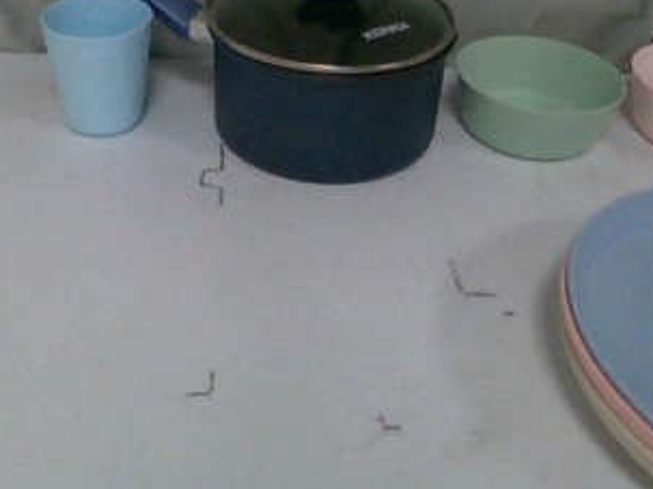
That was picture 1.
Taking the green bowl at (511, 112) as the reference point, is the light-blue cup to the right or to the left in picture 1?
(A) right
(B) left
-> B
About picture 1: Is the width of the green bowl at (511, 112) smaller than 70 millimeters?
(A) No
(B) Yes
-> A
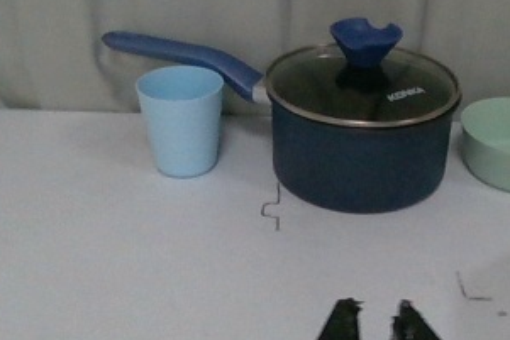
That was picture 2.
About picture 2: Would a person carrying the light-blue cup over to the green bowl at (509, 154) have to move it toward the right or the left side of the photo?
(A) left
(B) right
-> B
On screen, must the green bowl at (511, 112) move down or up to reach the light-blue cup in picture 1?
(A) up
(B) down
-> A
